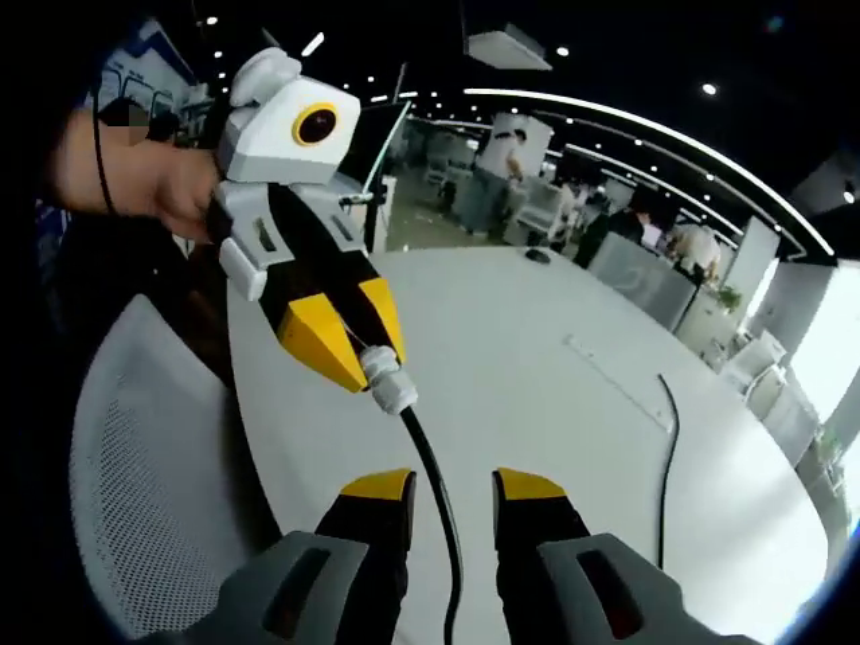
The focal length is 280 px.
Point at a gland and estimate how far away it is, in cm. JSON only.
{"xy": [387, 383], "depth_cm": 12.0}
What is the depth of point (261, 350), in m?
0.347
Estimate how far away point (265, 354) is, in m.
0.344
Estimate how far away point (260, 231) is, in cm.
11.1
